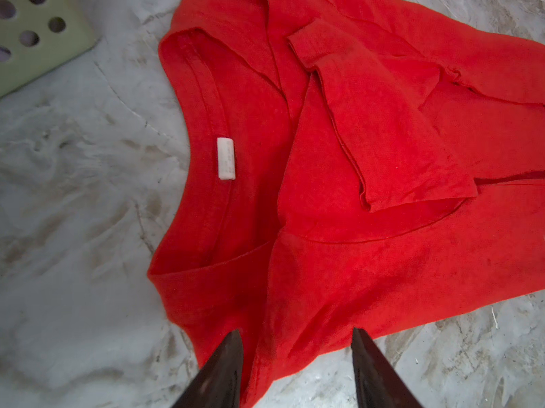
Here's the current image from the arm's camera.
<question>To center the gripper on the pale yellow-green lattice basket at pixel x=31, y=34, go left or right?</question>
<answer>Left</answer>
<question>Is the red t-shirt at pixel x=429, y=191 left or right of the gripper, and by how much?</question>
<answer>Right 103 mm</answer>
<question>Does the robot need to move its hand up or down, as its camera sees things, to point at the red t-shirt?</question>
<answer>Up</answer>
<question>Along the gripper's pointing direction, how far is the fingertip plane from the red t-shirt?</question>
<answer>103 mm</answer>
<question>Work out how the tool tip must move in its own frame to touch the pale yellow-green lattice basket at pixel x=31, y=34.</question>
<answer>Left 133 mm; up 111 mm; forward 81 mm</answer>
